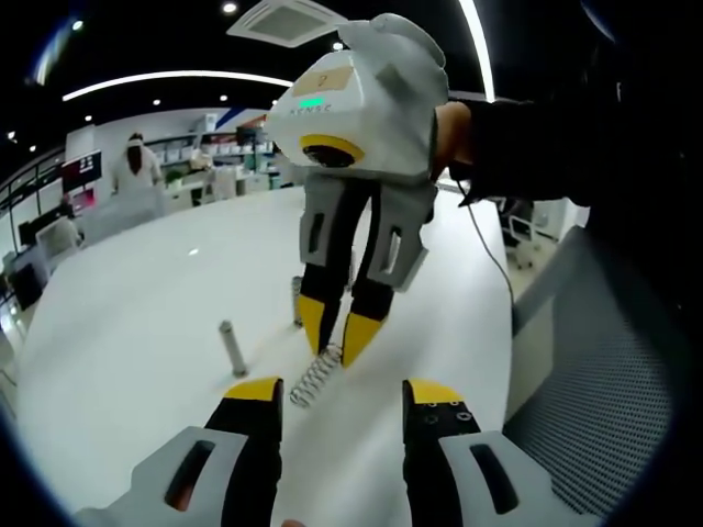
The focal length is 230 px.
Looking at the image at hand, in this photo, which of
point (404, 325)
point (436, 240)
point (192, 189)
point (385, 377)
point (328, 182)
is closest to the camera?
point (328, 182)

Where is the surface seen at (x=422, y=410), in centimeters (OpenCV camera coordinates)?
(3.1, 5.8, 8.2)

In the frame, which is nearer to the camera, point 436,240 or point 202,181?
point 436,240

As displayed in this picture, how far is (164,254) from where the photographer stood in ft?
1.367

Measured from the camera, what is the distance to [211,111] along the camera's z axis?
10.519ft

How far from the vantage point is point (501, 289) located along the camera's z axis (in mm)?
336

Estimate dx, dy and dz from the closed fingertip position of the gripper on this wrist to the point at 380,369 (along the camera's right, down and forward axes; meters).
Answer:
(0.025, 0.031, 0.084)

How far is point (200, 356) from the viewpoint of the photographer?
191 millimetres

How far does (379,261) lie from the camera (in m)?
0.133

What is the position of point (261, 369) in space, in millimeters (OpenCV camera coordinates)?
(-80, 89, 189)

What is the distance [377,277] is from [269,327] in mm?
162

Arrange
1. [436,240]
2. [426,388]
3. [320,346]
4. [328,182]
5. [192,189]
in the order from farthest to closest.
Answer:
[192,189] > [436,240] > [320,346] > [328,182] > [426,388]

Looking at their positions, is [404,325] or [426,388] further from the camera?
[404,325]

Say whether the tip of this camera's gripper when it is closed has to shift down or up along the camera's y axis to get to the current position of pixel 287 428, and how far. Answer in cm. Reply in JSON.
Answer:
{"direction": "down", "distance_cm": 5.8}

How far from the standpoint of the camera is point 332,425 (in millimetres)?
146

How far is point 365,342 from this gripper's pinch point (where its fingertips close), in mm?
30

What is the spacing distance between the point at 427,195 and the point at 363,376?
0.157 meters

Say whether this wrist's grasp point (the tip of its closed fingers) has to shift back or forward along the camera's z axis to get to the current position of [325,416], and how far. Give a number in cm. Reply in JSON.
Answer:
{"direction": "forward", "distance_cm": 3.8}

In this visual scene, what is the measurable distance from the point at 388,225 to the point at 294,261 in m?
0.294

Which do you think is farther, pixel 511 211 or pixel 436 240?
pixel 511 211

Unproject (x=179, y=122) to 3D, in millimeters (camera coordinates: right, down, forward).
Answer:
(-3283, -2895, 2877)

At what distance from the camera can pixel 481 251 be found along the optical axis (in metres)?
0.490

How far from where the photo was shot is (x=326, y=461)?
0.389 feet

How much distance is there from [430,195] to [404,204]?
0.59 inches

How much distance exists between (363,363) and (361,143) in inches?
7.26

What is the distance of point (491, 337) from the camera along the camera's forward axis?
23.3cm

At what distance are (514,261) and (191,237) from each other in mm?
3671
